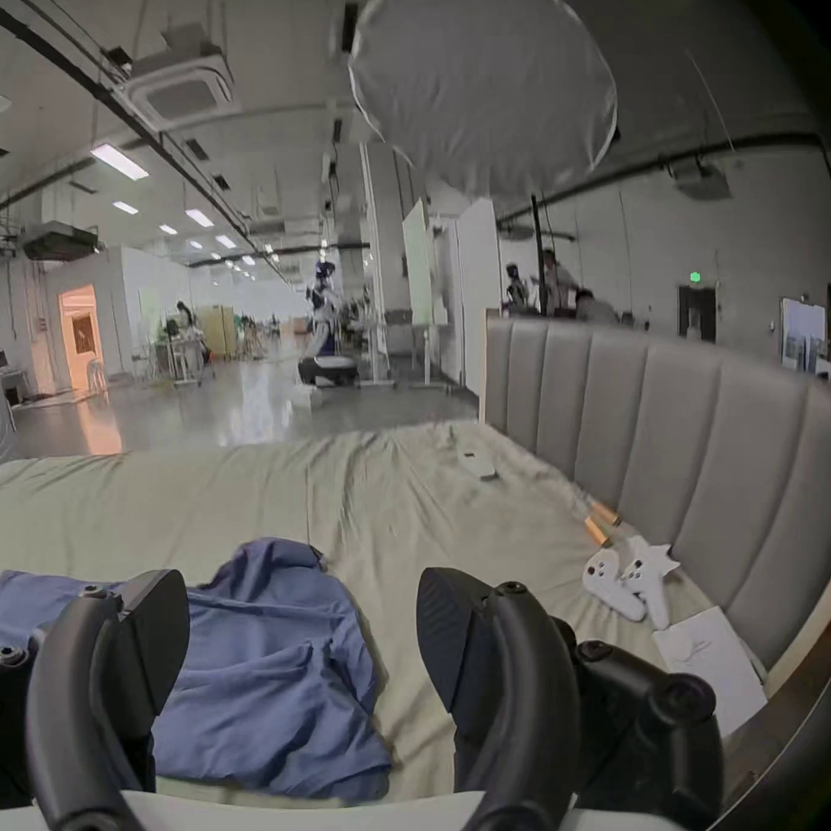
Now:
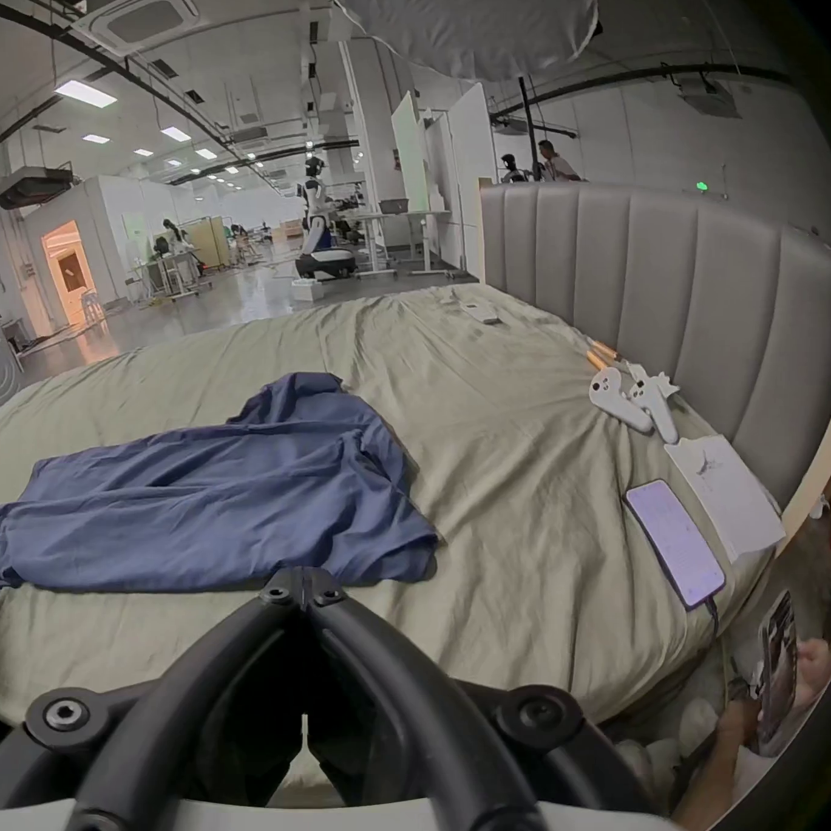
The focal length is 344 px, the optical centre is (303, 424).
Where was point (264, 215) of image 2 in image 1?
[275, 308]
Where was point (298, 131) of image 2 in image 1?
[314, 229]
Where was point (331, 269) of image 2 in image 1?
[332, 376]
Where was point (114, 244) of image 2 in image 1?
[127, 317]
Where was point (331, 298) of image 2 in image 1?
[328, 413]
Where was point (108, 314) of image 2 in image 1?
[111, 386]
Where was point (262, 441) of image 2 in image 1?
[230, 619]
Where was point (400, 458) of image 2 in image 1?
[370, 668]
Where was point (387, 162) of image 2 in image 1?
[395, 269]
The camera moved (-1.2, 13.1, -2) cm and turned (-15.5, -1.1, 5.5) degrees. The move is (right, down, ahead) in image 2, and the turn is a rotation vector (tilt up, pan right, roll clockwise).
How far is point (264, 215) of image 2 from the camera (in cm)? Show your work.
Match in image 1: (275, 308)
Lens distortion: too large to triangulate
Depth by eye ≈ 652.4 cm
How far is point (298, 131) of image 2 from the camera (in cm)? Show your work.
Match in image 1: (314, 229)
Lens distortion: too large to triangulate
Depth by eye ≈ 569.4 cm
